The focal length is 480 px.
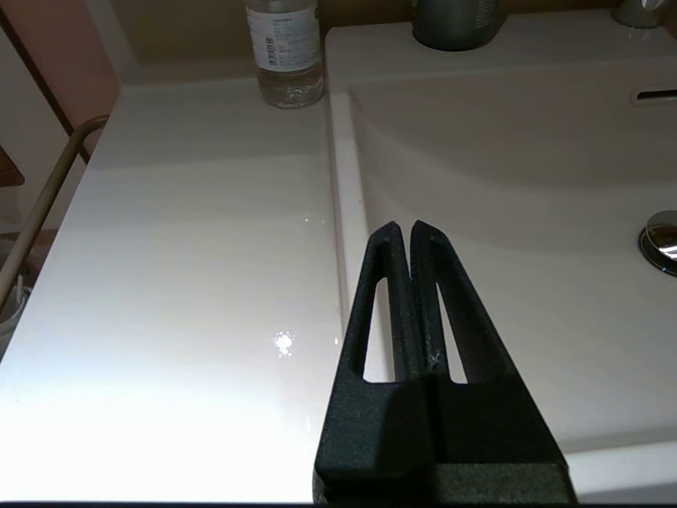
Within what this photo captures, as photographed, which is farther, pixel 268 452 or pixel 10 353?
pixel 10 353

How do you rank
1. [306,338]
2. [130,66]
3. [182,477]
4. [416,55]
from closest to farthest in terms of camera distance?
[182,477], [306,338], [416,55], [130,66]

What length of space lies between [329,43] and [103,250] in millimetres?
279

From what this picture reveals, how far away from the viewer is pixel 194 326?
31.8 centimetres

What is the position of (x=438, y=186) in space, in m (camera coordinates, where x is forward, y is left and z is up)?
(0.443, -0.094, 0.063)

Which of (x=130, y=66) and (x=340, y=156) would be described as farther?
(x=130, y=66)

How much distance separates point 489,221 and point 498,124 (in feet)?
0.30

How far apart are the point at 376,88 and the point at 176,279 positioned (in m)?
0.23

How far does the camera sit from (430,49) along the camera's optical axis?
1.444 ft

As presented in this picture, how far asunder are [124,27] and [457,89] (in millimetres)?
331

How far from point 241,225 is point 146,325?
0.10 m

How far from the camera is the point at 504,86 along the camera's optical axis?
417 millimetres

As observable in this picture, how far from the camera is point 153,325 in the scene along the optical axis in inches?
12.60

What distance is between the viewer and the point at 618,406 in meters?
0.33

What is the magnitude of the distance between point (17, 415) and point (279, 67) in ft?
1.13

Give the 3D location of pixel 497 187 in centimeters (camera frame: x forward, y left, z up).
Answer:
(46.1, -15.7, 6.5)

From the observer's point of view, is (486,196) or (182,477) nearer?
(182,477)

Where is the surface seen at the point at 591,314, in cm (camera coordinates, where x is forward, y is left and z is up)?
(37.5, -20.6, -4.9)

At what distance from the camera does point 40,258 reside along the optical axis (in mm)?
371

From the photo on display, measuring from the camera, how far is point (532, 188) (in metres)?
0.46

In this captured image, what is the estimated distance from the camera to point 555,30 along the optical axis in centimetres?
44.8

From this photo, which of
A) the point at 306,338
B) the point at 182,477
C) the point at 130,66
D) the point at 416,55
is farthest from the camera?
the point at 130,66

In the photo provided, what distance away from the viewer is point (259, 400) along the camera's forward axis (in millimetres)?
280
